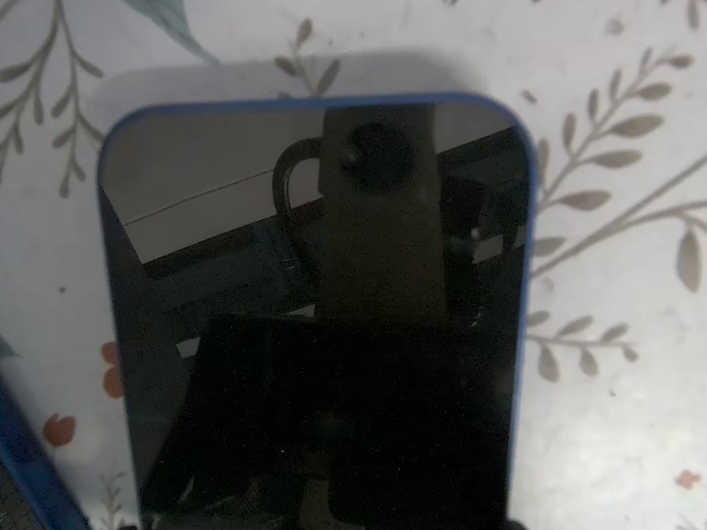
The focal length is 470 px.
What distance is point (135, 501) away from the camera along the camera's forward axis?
0.09 m

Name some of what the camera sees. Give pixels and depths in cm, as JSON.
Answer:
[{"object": "blue-edged phone", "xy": [320, 299], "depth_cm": 8.2}]

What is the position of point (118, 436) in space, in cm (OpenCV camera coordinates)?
(-5.0, 3.4, 9.4)

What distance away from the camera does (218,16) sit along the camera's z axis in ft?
0.26

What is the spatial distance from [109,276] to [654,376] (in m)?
0.10

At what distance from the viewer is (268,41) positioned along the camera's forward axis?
79mm

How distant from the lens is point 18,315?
0.291 feet

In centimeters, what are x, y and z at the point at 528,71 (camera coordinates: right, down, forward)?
(2.8, -2.9, 8.0)

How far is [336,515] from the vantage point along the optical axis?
8.8 cm

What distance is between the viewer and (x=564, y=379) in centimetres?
9.0

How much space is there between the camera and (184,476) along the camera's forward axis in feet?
0.29

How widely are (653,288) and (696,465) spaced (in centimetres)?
3.5

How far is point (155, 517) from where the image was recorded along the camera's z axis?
89 mm

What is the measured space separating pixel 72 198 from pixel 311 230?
0.152ft

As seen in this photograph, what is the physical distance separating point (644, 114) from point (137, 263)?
0.292ft
